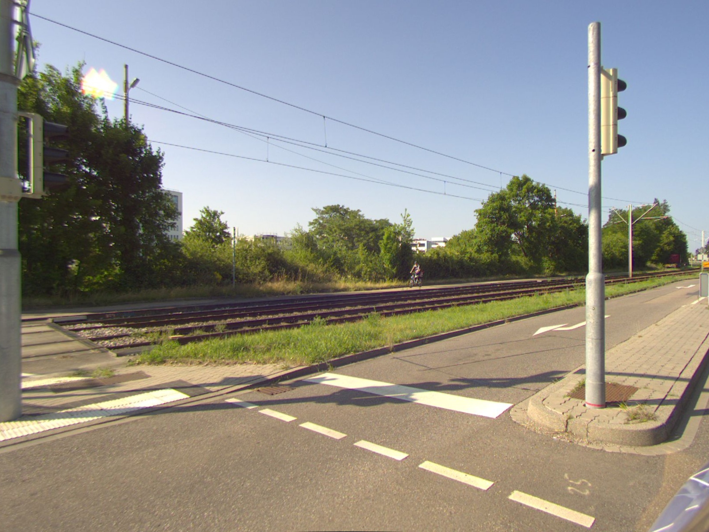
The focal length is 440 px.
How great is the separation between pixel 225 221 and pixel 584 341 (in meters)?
40.0

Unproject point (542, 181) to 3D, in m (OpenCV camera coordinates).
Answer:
(21.87, -9.51, 51.19)

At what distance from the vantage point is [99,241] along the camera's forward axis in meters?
20.1

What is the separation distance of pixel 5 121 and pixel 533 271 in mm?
53478

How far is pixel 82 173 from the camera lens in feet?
63.9

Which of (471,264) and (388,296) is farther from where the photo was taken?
(471,264)

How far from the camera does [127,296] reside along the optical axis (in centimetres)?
2037

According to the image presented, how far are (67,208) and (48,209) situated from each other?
76 cm

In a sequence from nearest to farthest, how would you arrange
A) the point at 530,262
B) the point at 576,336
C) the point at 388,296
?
the point at 576,336, the point at 388,296, the point at 530,262

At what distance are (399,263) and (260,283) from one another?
521 inches

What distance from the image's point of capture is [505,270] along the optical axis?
1903 inches

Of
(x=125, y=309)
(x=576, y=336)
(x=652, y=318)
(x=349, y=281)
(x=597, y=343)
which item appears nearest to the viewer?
(x=597, y=343)

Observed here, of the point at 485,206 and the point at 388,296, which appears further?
the point at 485,206

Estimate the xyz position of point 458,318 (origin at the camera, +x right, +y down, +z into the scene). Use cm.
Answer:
(274, 132, 1165)

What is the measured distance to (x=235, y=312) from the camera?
16.5 m

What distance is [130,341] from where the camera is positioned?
391 inches

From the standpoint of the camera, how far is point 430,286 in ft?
100

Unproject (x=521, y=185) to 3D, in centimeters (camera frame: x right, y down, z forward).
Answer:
(1952, -905, 5141)

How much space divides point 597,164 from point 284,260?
25.1m

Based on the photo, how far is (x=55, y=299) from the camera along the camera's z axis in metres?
18.5

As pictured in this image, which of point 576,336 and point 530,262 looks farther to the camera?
point 530,262

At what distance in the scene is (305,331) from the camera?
9.58 meters

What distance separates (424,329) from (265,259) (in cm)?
1866
